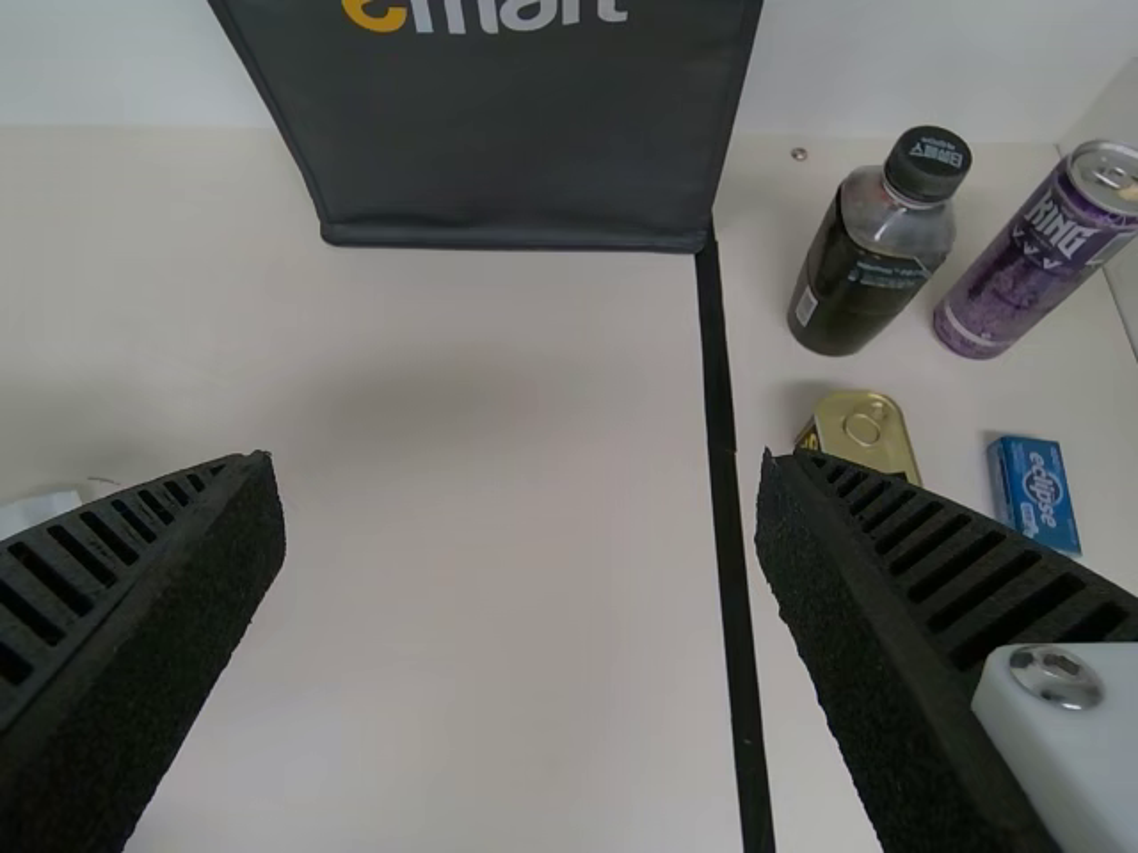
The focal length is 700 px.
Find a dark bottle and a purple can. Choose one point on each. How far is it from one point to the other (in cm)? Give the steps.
Dark bottle: at (886, 231), depth ≈ 39.5 cm
Purple can: at (1076, 221), depth ≈ 37.9 cm
Offset across the image ≈ 9.8 cm
Depth offset = 39.5 - 37.9 = 1.6 cm
Total distance = √(offset across the image² + depth offset²) = √(9.8² + 1.6²) = 9.9 cm
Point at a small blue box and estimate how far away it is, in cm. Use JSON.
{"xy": [1025, 466], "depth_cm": 45.1}
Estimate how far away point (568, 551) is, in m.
0.443
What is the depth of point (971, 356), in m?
0.502
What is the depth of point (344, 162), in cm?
47.0
